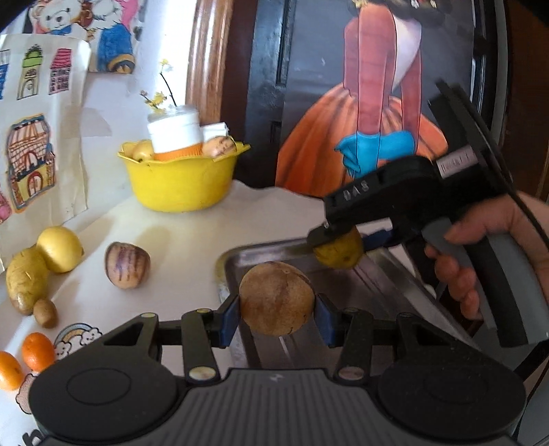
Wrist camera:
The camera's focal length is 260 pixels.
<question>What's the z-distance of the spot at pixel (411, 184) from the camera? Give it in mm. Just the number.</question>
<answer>140</answer>
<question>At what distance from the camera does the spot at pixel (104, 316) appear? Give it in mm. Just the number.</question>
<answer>186</answer>
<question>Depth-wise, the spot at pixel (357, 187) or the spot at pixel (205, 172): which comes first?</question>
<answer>spot at pixel (357, 187)</answer>
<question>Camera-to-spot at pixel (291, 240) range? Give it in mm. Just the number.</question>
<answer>308</answer>
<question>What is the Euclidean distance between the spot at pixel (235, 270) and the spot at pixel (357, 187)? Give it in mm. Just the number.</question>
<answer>160</answer>
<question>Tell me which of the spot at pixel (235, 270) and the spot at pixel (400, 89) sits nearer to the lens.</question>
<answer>spot at pixel (235, 270)</answer>
